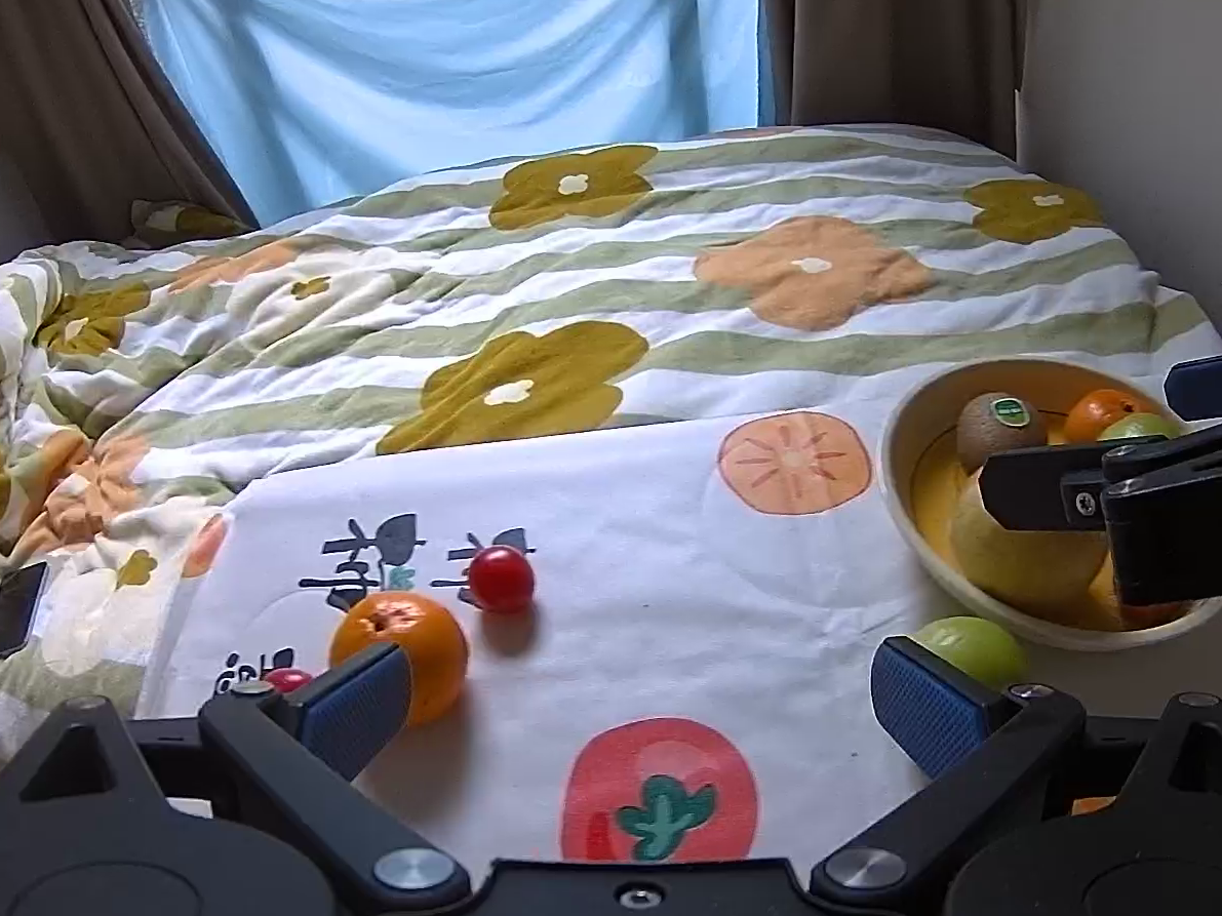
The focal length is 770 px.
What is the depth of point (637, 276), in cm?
92.8
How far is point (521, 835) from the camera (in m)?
0.269
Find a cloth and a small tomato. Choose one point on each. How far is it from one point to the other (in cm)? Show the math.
Cloth: at (654, 543), depth ≈ 37.5 cm
Small tomato: at (501, 576), depth ≈ 34.3 cm
Gap across the image ≈ 7.1 cm
Depth gap = 37.5 - 34.3 = 3.2 cm
Total distance = sqrt(gap across the image^2 + depth gap^2) = sqrt(7.1^2 + 3.2^2) = 7.8 cm
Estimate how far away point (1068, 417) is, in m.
0.354
